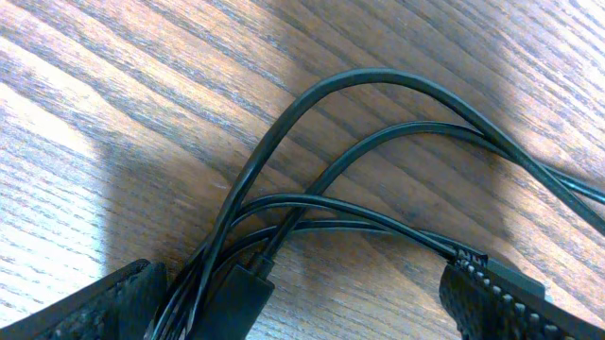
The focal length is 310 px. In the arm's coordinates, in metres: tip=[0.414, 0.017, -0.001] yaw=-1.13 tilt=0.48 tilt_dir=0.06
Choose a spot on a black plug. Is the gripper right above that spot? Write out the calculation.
Black plug: at (240, 293)
Spot straight below the gripper: (296, 267)
Offset right in the image ~ -0.019 m
Offset up in the image ~ -0.003 m
Image right, in the arm's axes = (cos(yaw), sin(yaw)) = (cos(-1.13), sin(-1.13)) = (0.427, -0.904)
Image up, in the arm's axes = (-sin(yaw), cos(yaw)) = (0.904, 0.427)
Move = offset right * image right + offset up * image up = -0.019 * (0.427, -0.904) + (-0.003) * (0.904, 0.427) = (-0.011, 0.016) m
New position = tip + move = (0.414, 0.017) + (-0.011, 0.016) = (0.403, 0.033) m
Distance to move = sqrt((-0.011)**2 + 0.016**2) = 0.019 m
Lined up (within 0.02 m)? 0.019 < 0.02, so yes
